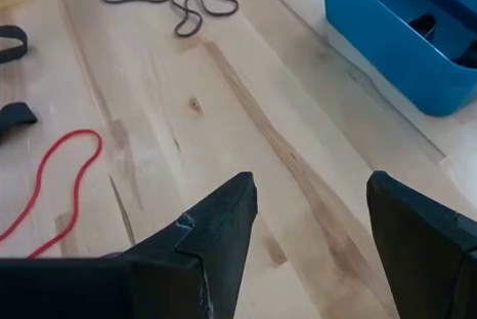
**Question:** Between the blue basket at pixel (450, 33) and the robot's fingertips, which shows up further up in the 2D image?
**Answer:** The blue basket at pixel (450, 33).

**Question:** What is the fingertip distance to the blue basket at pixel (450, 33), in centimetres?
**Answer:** 29.1 cm.

